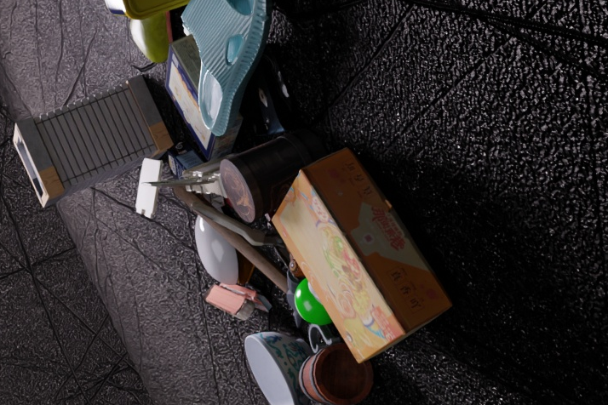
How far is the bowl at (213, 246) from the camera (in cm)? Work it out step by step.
Endpoints: (193, 232), (238, 280)
Physical size ≈ 11.2 cm
Size in pixels = √((238 - 193)² + (280 - 232)²) = 66 px
Focal length ≈ 780 px
Distance = focal length × physical size / size in pixels = 780 × 11.2 / 66 = 132.4 cm
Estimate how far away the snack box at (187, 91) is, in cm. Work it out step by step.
Endpoints: (170, 45), (231, 151)
Physical size ≈ 17.6 cm
Size in pixels = √((231 - 170)² + (151 - 45)²) = 122 px
Distance = focal length × physical size / size in pixels = 780 × 17.6 / 122 = 112.5 cm
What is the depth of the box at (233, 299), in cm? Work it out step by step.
Endpoints: (214, 285), (267, 312)
Physical size ≈ 10.4 cm
Size in pixels = √((267 - 214)² + (312 - 285)²) = 59 px
Distance = focal length × physical size / size in pixels = 780 × 10.4 / 59 = 137.5 cm
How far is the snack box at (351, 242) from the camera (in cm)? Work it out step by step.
Endpoints: (304, 168), (408, 335)
Physical size ≈ 21.3 cm
Size in pixels = √((408 - 304)² + (335 - 168)²) = 197 px
Distance = focal length × physical size / size in pixels = 780 × 21.3 / 197 = 84.3 cm
